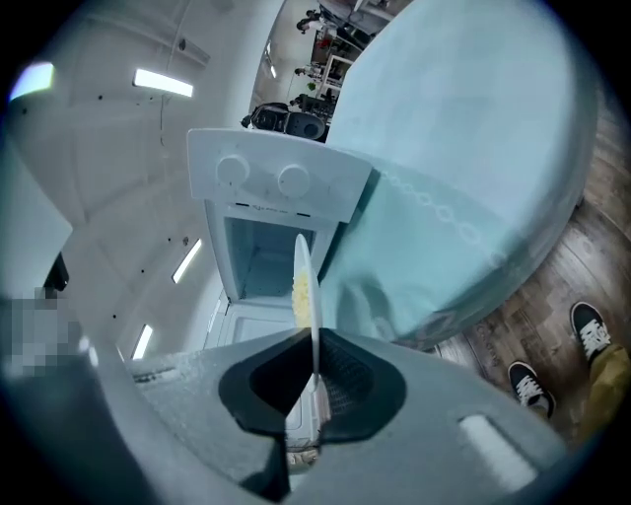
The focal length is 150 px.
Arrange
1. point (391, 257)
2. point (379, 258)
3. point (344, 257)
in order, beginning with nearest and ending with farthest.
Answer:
point (391, 257), point (379, 258), point (344, 257)

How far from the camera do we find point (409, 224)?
0.13 meters

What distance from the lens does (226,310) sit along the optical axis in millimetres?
381

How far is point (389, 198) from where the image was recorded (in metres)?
0.16

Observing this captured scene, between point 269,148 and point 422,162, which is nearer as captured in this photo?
point 422,162

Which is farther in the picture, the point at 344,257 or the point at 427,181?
the point at 344,257

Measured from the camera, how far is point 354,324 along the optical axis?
0.20 meters

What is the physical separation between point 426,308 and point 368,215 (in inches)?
5.74

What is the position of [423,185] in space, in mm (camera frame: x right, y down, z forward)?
(98, -62, 114)

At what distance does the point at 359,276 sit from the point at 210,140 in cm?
26.2

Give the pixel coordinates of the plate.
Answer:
(307, 286)

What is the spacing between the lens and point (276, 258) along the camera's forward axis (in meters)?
0.58

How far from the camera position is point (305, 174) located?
0.531 feet

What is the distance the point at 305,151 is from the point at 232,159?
0.274 feet

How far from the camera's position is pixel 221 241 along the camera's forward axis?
0.27 metres

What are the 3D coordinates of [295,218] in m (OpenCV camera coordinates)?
(-0.038, -0.060, 0.249)

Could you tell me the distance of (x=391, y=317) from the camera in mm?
138

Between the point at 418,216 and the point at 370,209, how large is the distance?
0.294 feet
